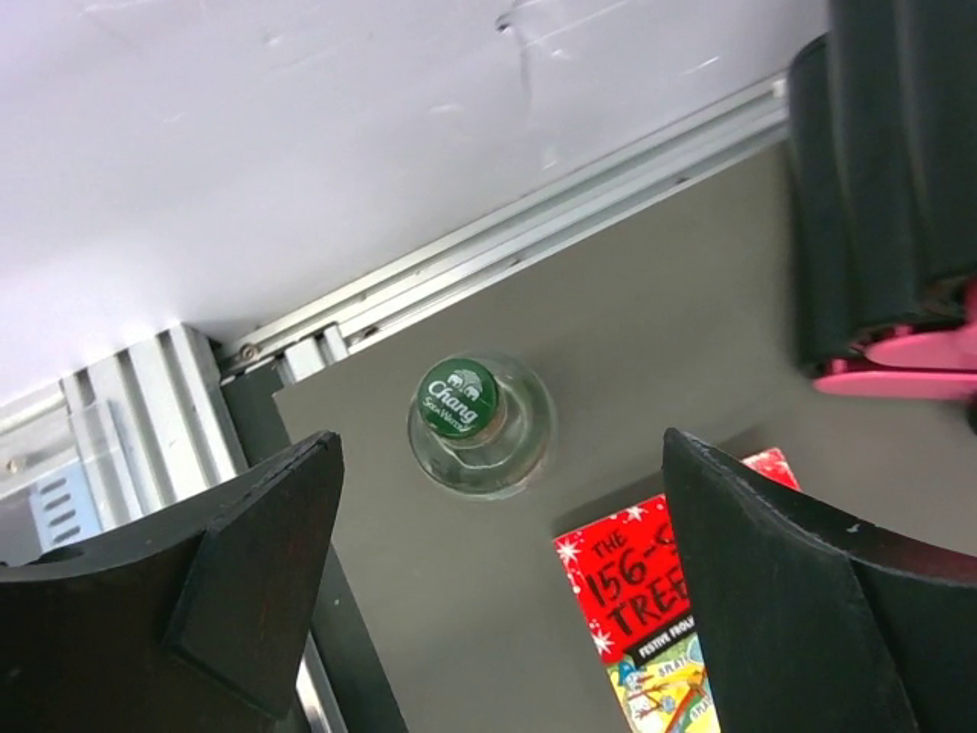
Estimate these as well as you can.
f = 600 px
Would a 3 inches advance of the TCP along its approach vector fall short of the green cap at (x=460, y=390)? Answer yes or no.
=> No
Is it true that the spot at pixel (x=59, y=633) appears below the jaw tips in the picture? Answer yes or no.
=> Yes
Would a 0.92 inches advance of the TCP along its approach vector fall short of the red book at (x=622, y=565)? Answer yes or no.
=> Yes
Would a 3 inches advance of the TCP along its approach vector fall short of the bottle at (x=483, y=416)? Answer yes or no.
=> No
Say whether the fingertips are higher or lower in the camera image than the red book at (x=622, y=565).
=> Higher
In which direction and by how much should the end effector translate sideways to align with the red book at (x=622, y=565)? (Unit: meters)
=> 0.066 to the right
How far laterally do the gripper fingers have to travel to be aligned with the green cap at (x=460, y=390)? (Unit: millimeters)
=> 13 to the left
